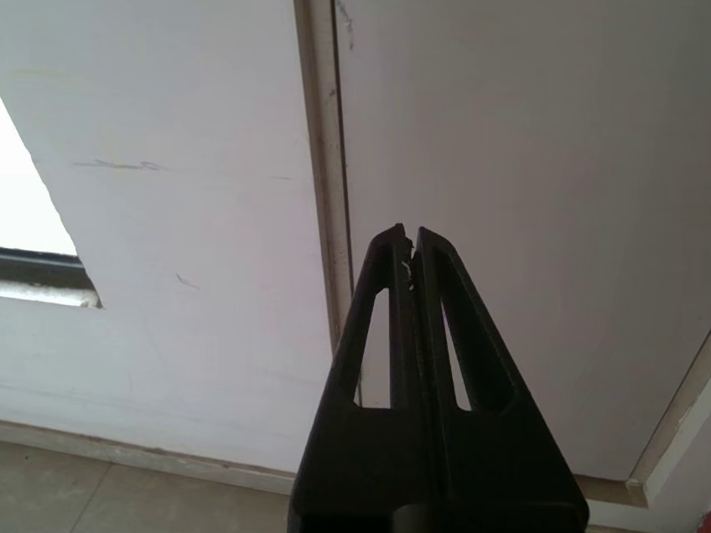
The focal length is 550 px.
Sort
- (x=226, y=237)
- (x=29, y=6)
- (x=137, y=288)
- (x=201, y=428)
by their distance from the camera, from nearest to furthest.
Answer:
(x=29, y=6)
(x=226, y=237)
(x=137, y=288)
(x=201, y=428)

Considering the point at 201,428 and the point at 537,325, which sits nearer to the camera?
the point at 537,325

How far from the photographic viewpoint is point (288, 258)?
0.760m

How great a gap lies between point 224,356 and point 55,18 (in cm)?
55.2

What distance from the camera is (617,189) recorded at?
621 millimetres

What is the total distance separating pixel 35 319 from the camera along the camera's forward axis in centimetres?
98.7

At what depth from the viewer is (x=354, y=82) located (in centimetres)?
60.9

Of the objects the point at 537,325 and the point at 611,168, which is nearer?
the point at 611,168

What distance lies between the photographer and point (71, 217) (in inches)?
31.23

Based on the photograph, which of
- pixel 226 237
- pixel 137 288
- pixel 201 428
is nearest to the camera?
pixel 226 237

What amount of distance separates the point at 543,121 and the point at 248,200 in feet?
1.207

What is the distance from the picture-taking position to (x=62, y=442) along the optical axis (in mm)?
1267

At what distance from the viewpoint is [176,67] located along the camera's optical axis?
0.606m

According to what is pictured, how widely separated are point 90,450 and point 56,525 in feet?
0.536

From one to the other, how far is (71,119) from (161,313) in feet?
1.109

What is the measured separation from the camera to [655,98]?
0.549 meters

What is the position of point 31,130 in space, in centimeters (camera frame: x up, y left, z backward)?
(17.5, 41.6, -70.4)

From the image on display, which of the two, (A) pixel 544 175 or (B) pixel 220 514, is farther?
(B) pixel 220 514

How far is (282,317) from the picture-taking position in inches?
33.11

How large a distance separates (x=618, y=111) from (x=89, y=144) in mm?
628

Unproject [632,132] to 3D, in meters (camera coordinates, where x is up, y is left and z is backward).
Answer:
(0.142, -0.295, -0.577)

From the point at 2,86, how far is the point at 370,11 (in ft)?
1.514

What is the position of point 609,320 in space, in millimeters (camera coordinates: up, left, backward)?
(-74, -350, -749)
